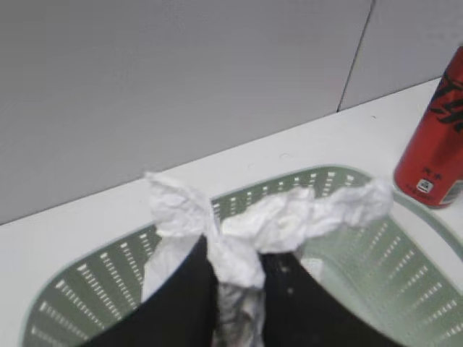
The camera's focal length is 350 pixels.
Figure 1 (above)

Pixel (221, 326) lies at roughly 10 cm from the camera.
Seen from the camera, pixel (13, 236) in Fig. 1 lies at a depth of 30 cm.
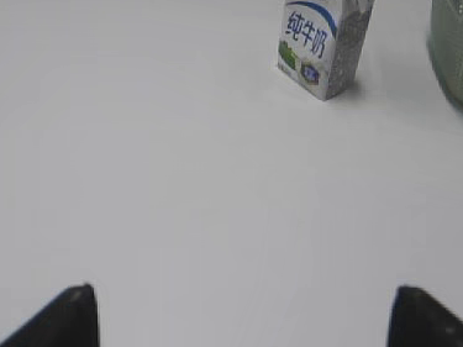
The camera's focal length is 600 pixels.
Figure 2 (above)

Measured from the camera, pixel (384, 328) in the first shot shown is 24 cm away.
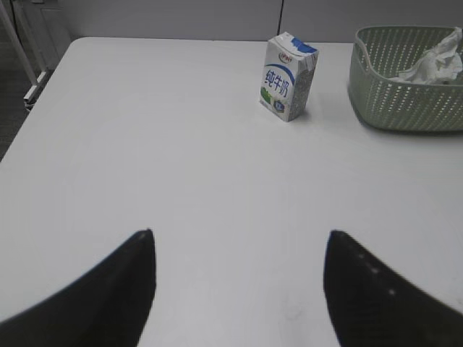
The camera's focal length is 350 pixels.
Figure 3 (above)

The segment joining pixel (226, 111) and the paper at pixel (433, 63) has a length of 30 cm.
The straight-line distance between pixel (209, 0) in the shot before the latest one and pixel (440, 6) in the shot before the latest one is 23 cm.
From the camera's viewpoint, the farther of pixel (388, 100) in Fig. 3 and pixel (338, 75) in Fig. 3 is pixel (338, 75) in Fig. 3.
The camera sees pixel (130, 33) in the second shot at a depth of 59 cm.
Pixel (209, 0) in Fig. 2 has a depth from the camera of 63 cm.
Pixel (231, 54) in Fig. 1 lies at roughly 30 cm from the camera.
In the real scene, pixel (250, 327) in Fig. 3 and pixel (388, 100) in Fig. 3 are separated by 33 cm, point to point.
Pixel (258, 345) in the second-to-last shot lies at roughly 37 cm from the camera.
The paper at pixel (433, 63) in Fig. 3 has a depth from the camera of 51 cm.
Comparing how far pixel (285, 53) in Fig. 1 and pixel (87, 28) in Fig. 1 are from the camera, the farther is pixel (285, 53) in Fig. 1.
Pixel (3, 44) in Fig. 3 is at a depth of 200 cm.
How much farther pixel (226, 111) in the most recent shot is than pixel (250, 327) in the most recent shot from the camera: 21 cm.
